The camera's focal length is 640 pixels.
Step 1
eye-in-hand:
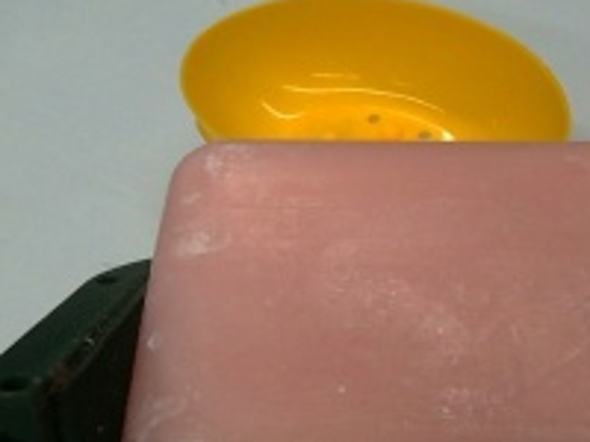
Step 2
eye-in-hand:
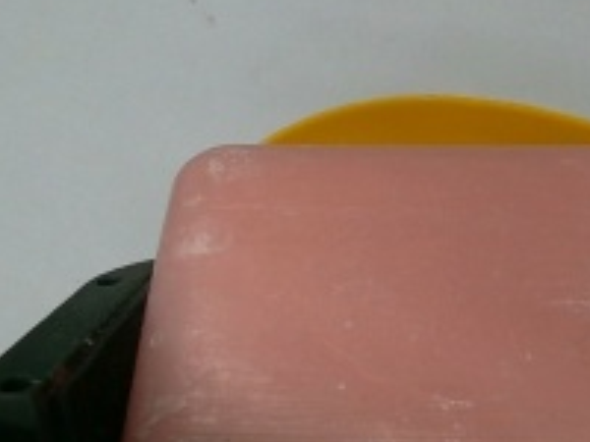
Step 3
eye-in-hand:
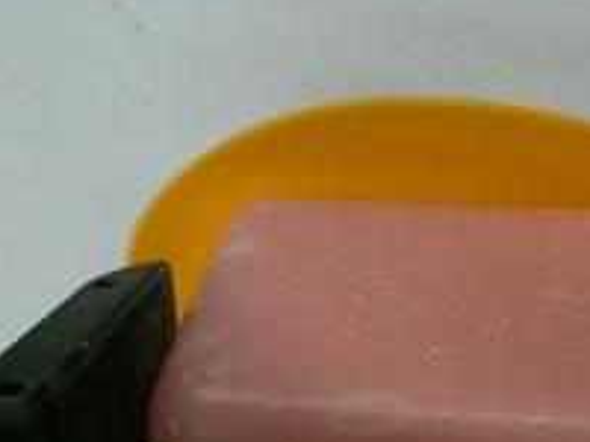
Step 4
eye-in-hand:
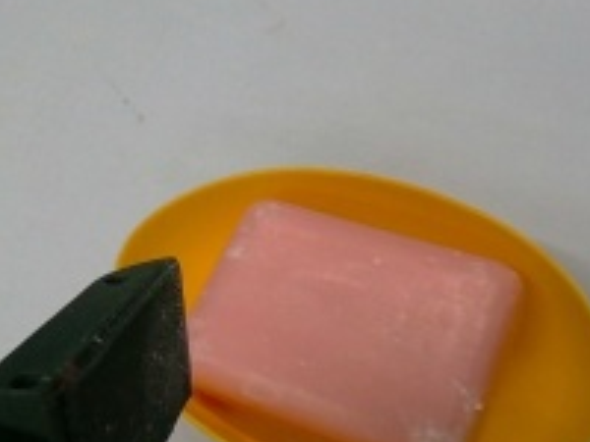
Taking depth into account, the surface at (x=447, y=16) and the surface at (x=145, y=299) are 0.218 m apart.
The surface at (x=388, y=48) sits 0.265 m from the camera.
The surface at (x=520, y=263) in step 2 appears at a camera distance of 0.070 m.
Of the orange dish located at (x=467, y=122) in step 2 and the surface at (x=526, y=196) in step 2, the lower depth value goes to the surface at (x=526, y=196) in step 2.
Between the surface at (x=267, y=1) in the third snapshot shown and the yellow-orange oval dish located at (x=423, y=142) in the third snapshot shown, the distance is 0.115 m.
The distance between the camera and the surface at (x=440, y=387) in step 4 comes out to 0.137 m.
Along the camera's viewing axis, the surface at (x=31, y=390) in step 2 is 0.065 m out.
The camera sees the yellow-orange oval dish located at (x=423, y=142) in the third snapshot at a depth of 0.112 m.
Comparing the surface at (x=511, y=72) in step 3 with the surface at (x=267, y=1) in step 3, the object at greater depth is the surface at (x=267, y=1) in step 3.
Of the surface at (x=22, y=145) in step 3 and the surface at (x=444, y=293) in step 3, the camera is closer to the surface at (x=444, y=293) in step 3.
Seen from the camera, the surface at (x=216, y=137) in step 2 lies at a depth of 0.226 m.
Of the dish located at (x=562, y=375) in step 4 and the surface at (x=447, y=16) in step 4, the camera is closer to the dish located at (x=562, y=375) in step 4.
